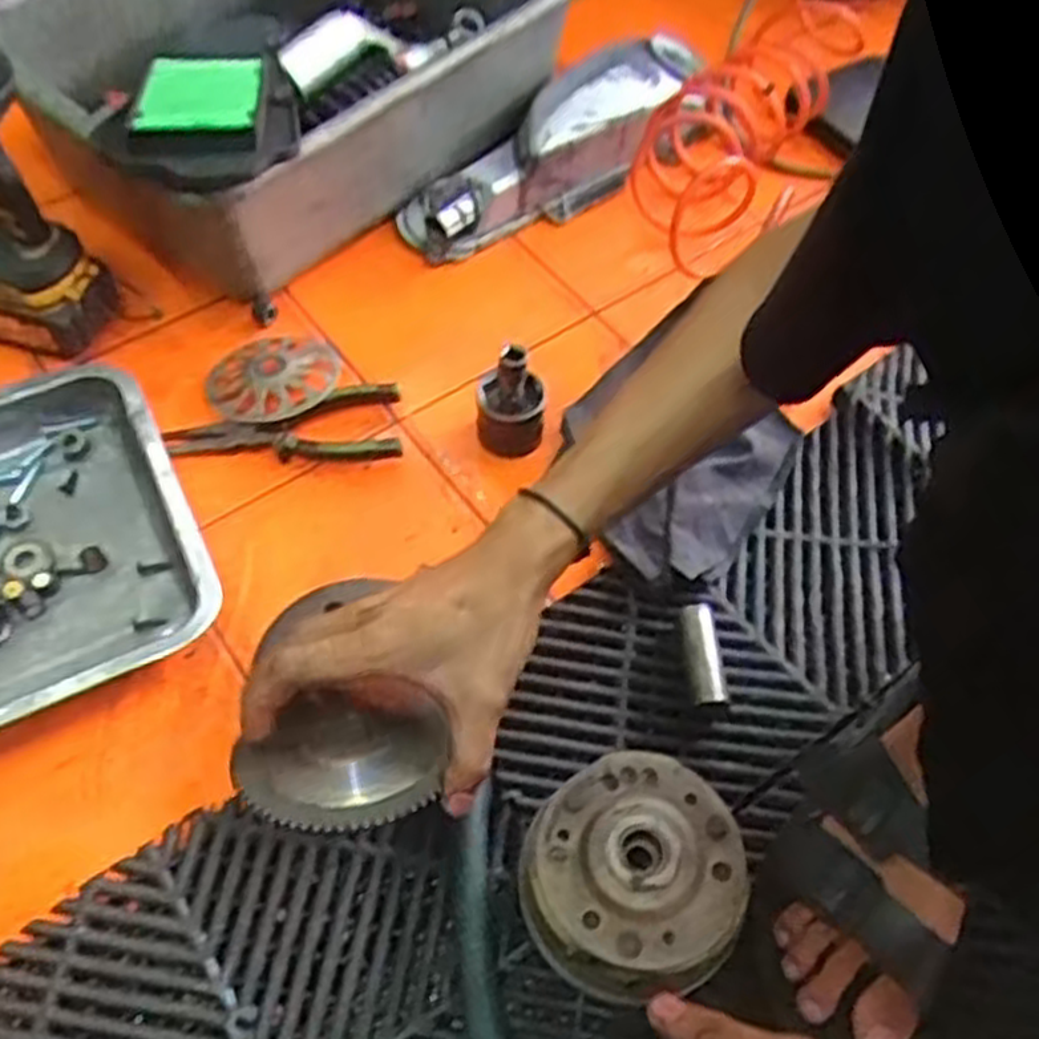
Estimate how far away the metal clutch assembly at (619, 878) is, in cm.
54.6
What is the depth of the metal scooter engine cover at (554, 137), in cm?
89.8
